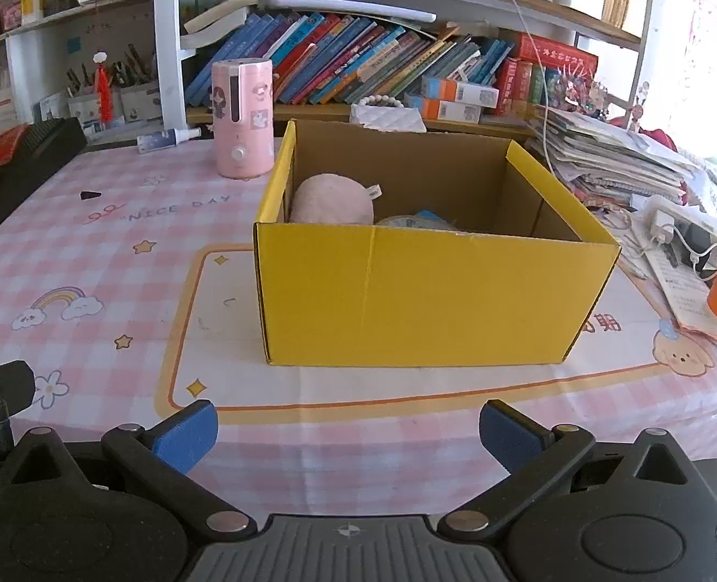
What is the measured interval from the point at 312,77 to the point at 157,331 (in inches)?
23.64

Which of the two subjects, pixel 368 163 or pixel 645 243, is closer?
pixel 368 163

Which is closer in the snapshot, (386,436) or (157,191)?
(386,436)

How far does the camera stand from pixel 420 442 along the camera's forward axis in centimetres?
24.9

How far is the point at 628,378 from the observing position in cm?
30.0

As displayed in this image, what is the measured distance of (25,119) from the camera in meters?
0.630

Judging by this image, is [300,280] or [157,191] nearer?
[300,280]

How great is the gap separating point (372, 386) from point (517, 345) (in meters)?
0.112

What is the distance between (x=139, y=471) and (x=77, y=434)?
0.229 m

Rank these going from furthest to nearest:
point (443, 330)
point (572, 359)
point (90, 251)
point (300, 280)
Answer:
point (90, 251) > point (572, 359) > point (443, 330) > point (300, 280)

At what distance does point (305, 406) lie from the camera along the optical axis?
0.859ft

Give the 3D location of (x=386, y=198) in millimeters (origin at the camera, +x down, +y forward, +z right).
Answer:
(-100, 434, 31)

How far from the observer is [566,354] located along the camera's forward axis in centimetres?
29.9

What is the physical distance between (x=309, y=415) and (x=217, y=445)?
0.210 feet

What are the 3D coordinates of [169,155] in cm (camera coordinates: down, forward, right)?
(-22.9, 60.3, -31.2)

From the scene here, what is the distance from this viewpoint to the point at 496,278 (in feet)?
0.798

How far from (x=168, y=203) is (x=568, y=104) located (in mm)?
769

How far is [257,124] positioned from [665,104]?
4.154 ft

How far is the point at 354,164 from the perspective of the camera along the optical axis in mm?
405

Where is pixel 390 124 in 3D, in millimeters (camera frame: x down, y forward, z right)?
(-275, 633, 54)

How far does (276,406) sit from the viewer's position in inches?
10.24

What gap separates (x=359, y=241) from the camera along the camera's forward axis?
0.223 m

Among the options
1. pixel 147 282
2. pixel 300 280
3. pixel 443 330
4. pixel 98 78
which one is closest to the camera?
pixel 300 280
